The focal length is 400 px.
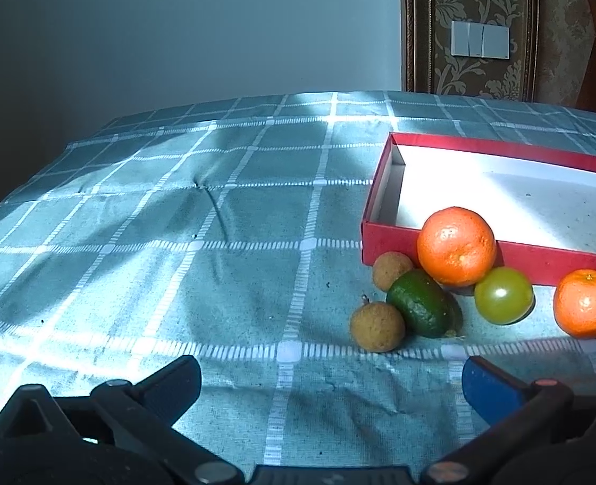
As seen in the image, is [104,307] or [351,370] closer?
[351,370]

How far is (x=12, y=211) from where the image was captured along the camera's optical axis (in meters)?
0.423

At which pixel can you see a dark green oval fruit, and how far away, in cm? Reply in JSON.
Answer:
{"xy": [420, 303], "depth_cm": 20.1}

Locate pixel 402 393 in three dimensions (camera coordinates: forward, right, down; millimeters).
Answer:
(182, 51, 75)

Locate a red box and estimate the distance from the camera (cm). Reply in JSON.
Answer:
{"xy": [545, 262], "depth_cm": 21.6}

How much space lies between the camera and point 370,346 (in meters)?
0.196

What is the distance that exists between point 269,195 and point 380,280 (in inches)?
6.54

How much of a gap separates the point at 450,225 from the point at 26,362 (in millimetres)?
282

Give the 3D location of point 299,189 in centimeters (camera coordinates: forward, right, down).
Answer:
(37.5, 0.1, -5.1)

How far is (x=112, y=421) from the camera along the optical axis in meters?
0.077

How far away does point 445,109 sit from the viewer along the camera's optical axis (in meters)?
0.583

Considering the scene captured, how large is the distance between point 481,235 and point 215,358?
160 mm

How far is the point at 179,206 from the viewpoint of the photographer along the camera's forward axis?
1.206ft

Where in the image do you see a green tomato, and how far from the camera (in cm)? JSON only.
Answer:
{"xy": [504, 295], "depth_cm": 19.7}

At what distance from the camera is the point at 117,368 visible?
210mm

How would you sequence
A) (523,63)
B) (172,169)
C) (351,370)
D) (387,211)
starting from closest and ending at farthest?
(351,370)
(387,211)
(172,169)
(523,63)

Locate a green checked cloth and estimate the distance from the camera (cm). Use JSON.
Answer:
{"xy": [184, 245], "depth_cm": 31.3}

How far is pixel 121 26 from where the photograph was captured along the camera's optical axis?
2.508 feet

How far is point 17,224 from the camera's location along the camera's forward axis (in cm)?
39.0

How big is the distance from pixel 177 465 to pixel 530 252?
22.9 centimetres

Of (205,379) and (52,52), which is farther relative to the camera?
(52,52)
